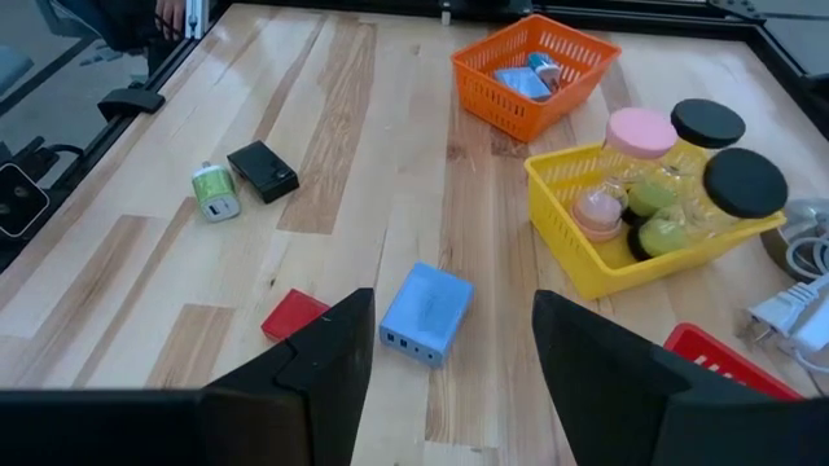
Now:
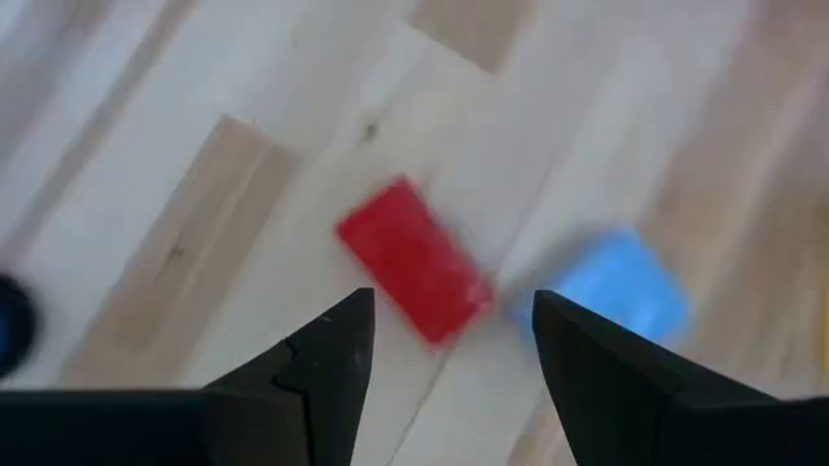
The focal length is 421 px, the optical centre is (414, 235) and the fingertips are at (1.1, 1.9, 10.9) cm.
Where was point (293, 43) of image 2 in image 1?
[219, 258]
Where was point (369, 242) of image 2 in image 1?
[281, 324]
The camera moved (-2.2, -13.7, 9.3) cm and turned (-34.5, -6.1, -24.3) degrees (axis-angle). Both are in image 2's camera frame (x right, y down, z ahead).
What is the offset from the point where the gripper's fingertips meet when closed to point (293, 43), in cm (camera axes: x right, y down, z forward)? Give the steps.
In image 1: (219, 258)
Lens distortion: small
Corrected for the turn = (219, 258) rotated by (34.5, 6.1, 24.3) degrees = (303, -105)
Disparity in y = -105 − 43 = -148 px
Pixels from centre = -105 − 235 = -340 px
Depth = (focal length × move down − pixels from centre × move ahead) ÷ disparity = (421 × (-13.7) − (-340) × 9.3) ÷ (-148) = (-5767.7 − (-3162)) ÷ (-148) = -2605.7 ÷ (-148) = 17.6 cm
Right of the camera = (x − centre x) × depth ÷ focal length = (293 − 414) × 17.6 ÷ 421 = -5.1 cm
Down from the camera = (y − centre y) × depth ÷ focal length = (43 − 235) × 17.6 ÷ 421 = -8.0 cm
Offset = (right, down, depth) − fingertips = (-5.1, -8.0, 17.6) − (1.1, 1.9, 10.9) = (-6.2, -9.9, 6.7) cm
Between the fingers? no
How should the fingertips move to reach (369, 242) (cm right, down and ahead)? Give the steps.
In image 1: (281, 324)
Lens distortion: small
Corrected for the turn = (281, 324) rotated by (34.5, 6.1, 24.3) degrees = (349, 9)
Disparity in y = 9 − 242 = -233 px
Pixels from centre = 9 − 235 = -226 px
Depth = (focal length × move down − pixels from centre × move ahead) ÷ disparity = (421 × (-13.7) − (-226) × 9.3) ÷ (-233) = (-5767.7 − (-2101.8)) ÷ (-233) = -3665.9 ÷ (-233) = 15.7 cm
Right of the camera = (x − centre x) × depth ÷ focal length = (369 − 414) × 15.7 ÷ 421 = -1.7 cm
Down from the camera = (y − centre y) × depth ÷ focal length = (242 − 235) × 15.7 ÷ 421 = 0.3 cm
Offset = (right, down, depth) − fingertips = (-1.7, 0.3, 15.7) − (1.1, 1.9, 10.9) = (-2.8, -1.6, 4.8) cm
Between the fingers? no
